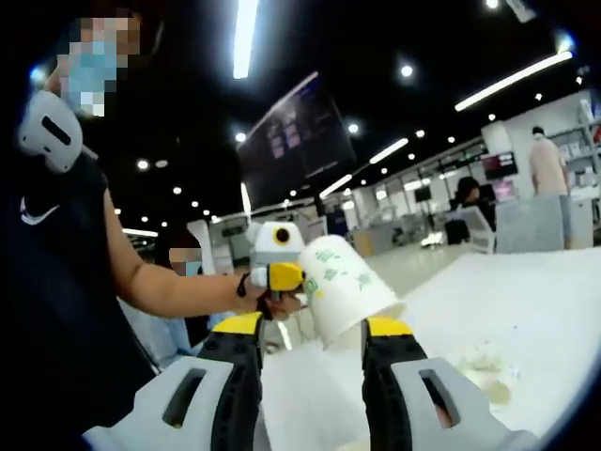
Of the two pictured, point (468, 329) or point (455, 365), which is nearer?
point (455, 365)

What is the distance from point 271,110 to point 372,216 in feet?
18.05

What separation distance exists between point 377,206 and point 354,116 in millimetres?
3319

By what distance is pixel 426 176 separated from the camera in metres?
5.12

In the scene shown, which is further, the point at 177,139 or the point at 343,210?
the point at 343,210

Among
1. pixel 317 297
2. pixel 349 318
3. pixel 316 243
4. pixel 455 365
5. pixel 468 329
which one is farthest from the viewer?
pixel 468 329

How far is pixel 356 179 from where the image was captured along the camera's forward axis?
6.03 meters

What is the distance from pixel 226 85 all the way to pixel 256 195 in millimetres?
1737

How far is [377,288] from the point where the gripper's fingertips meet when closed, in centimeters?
3.9

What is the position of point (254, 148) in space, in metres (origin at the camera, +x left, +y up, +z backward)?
(0.248, 0.354, -0.815)

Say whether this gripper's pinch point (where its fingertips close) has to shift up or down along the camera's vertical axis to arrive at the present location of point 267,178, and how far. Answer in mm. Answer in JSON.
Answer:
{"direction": "up", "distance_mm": 265}

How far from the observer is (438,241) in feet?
13.82

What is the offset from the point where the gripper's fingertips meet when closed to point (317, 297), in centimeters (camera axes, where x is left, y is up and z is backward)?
(0.6, 0.3, -1.6)

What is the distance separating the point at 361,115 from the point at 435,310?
333.3cm

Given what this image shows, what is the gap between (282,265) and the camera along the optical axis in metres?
0.18

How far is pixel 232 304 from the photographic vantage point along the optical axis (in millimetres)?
325

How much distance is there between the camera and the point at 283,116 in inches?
25.82

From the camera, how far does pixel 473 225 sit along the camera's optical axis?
5.576ft

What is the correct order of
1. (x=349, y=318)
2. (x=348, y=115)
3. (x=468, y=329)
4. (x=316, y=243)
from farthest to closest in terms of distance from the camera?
(x=348, y=115) → (x=468, y=329) → (x=316, y=243) → (x=349, y=318)

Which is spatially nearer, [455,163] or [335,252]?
[335,252]

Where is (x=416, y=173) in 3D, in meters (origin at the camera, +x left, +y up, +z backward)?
(-3.213, 1.671, -5.289)

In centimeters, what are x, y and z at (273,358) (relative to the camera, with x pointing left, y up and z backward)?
(11.7, -41.4, -52.9)

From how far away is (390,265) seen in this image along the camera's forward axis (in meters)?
4.12

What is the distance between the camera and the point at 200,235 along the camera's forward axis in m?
5.70

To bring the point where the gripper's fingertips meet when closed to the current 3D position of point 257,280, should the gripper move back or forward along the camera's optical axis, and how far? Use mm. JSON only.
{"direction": "forward", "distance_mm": 85}

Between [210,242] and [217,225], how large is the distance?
1.957ft

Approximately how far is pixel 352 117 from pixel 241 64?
2.35 meters
